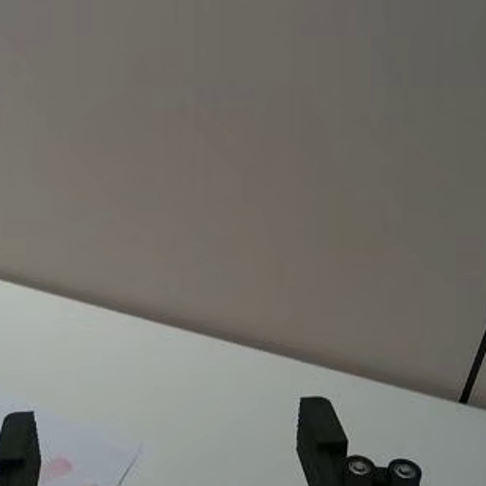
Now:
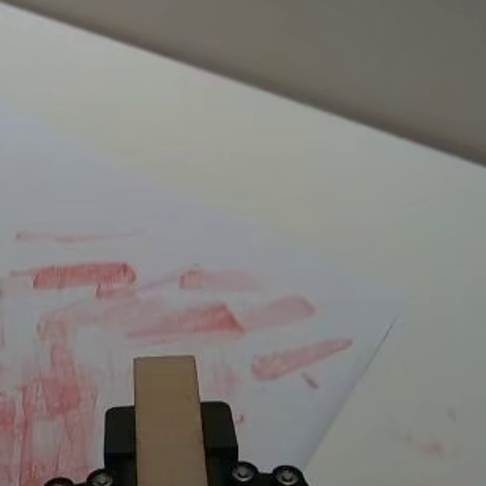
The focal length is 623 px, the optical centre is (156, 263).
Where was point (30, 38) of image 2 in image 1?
out of view
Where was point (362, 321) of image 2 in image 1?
[107, 469]
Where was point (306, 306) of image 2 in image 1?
[67, 464]
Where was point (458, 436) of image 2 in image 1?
out of view
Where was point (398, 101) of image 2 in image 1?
[148, 291]
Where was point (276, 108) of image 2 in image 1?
[58, 305]
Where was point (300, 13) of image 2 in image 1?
[68, 234]
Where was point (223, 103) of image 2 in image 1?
[16, 306]
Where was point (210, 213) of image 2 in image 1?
out of view
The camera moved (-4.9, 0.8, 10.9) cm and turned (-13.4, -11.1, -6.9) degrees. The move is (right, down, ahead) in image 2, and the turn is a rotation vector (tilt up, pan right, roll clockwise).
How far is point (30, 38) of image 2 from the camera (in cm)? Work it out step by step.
Match in image 1: out of view, so can't triangulate
Depth by eye ≈ 40.6 cm
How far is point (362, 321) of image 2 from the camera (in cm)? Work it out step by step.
Match in image 1: (107, 469)
Lens distortion: small
Corrected for the turn = (107, 469) rotated by (13.4, 11.1, 6.9) degrees = (213, 317)
Shift in x = 213 - 362 = -149 px
Pixels from centre = 213 - 156 = 57 px
Depth = (focal length * move right - pixels from centre * move ahead) / shift = (623 * (-4.9) - 57 * 10.9) / (-149) = (-3052.7 - 621.3) / (-149) = -3674 / (-149) = 24.7 cm
